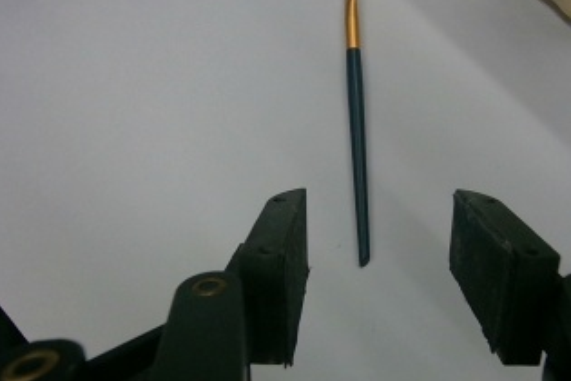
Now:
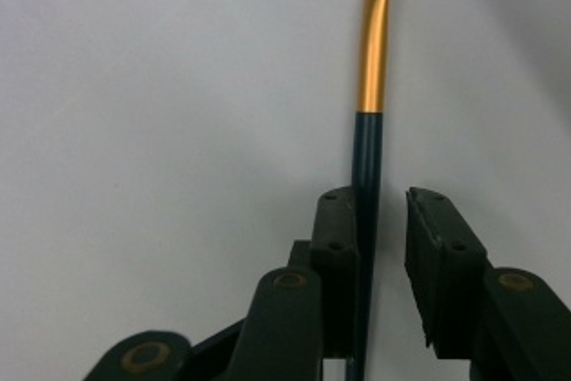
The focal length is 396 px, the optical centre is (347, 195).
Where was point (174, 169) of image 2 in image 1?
[249, 97]
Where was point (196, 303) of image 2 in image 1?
[259, 177]
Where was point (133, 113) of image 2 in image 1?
[228, 70]
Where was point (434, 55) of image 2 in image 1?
[384, 27]
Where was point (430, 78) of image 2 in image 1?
[384, 38]
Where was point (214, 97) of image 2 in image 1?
[272, 58]
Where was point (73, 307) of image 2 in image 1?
[183, 187]
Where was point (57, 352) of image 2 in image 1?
[169, 220]
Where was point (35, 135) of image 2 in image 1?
[175, 87]
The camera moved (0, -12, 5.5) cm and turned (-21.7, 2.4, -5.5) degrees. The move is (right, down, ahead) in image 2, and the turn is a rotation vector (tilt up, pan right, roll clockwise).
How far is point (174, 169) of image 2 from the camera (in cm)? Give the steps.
Same point in image 1: (249, 97)
Lens distortion: small
Corrected for the turn = (249, 97) rotated by (21.7, -2.4, 5.5) degrees = (230, -104)
Shift in y = -104 - 169 = -273 px
Pixels from centre = -104 - 195 = -299 px
Depth = (focal length × move down - pixels from centre × move ahead) / shift = (396 × (-12) - (-299) × 5.5) / (-273) = (-4752 - (-1644.5)) / (-273) = -3107.5 / (-273) = 11.4 cm
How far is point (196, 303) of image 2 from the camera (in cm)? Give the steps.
Same point in image 1: (259, 177)
Lens distortion: small
Corrected for the turn = (259, 177) rotated by (21.7, -2.4, 5.5) degrees = (242, 5)
Shift in y = 5 - 303 = -298 px
Pixels from centre = 5 - 195 = -190 px
Depth = (focal length × move down - pixels from centre × move ahead) / shift = (396 × (-12) - (-190) × 5.5) / (-298) = (-4752 - (-1045)) / (-298) = -3707 / (-298) = 12.4 cm
